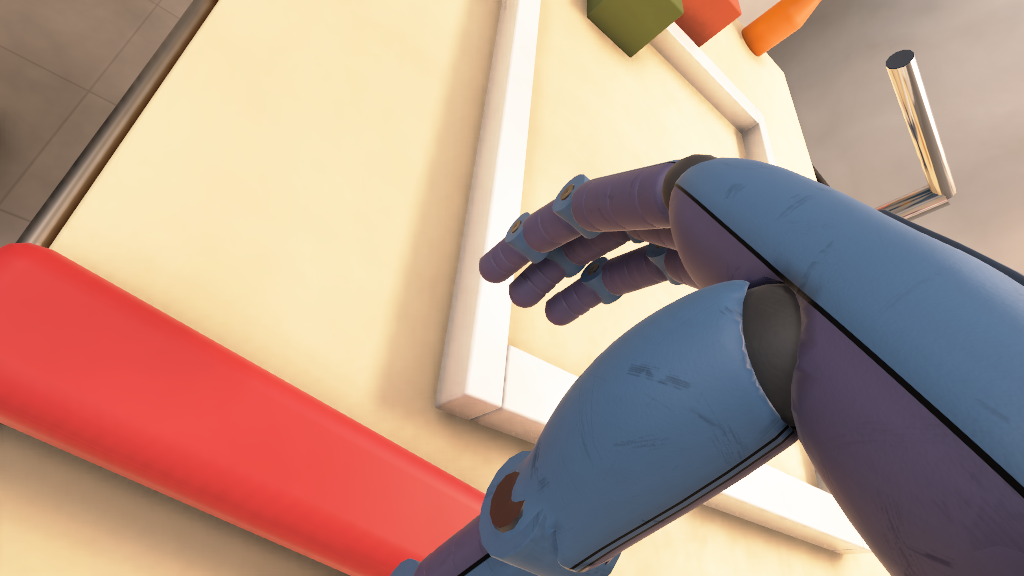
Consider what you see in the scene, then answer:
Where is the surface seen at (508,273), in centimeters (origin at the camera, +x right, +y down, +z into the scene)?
(-0.1, -0.6, 22.0)

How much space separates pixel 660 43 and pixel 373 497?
723 millimetres

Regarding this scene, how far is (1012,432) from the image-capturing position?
5.4 centimetres

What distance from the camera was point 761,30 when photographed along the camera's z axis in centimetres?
109.8

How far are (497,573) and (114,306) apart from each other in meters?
0.172

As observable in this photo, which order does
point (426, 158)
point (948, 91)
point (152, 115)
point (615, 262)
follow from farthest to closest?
point (948, 91), point (426, 158), point (152, 115), point (615, 262)

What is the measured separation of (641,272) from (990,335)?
0.470ft

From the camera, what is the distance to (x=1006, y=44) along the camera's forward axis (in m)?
1.809

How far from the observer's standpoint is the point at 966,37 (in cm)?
192.4

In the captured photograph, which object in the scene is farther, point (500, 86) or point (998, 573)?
point (500, 86)

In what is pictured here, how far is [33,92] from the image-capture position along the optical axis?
1.068 metres

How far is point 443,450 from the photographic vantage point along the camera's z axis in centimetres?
30.1

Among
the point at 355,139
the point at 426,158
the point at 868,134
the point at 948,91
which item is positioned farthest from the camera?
the point at 868,134

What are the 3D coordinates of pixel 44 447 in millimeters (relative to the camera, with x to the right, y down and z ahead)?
(-165, 56, 196)

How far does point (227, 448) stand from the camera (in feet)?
0.663

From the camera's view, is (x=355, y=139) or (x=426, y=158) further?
(x=426, y=158)

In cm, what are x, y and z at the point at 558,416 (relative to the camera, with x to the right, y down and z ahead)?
(0.8, 2.3, 10.0)

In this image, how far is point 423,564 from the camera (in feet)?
0.398

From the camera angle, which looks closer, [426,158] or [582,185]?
[582,185]

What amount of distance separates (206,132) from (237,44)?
0.068 m

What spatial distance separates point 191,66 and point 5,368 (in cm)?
18.6

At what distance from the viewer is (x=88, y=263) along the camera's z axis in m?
0.227
